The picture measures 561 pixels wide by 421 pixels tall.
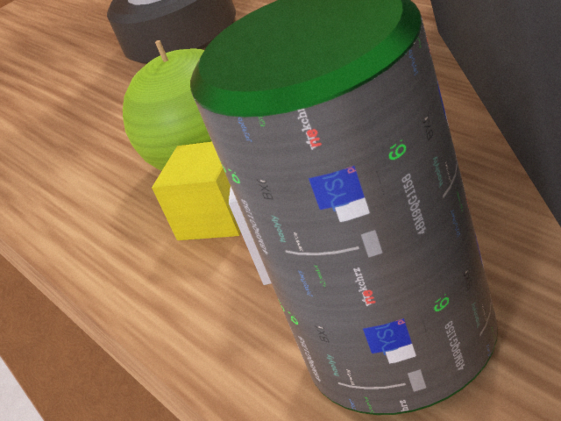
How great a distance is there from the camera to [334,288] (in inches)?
10.38

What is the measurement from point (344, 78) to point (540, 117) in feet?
0.378

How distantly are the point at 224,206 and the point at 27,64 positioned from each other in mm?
323

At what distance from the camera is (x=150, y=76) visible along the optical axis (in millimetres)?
430

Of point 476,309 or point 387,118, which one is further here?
point 476,309

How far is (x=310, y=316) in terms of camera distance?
0.907 feet

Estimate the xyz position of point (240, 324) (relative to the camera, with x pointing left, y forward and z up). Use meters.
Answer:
(0.015, 0.357, -0.044)

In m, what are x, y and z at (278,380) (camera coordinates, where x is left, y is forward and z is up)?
(0.001, 0.326, -0.060)

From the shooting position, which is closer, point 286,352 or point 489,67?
point 286,352

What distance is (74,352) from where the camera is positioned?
0.937 m

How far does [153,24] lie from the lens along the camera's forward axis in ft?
1.853

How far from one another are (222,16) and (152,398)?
0.552 m

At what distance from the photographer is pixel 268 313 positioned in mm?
357

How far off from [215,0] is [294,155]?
0.360m

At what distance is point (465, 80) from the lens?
1.479ft

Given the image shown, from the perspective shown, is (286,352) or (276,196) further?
(286,352)

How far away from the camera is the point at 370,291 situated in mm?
262

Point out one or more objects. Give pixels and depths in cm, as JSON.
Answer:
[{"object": "cube", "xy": [195, 194], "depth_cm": 39.5}]
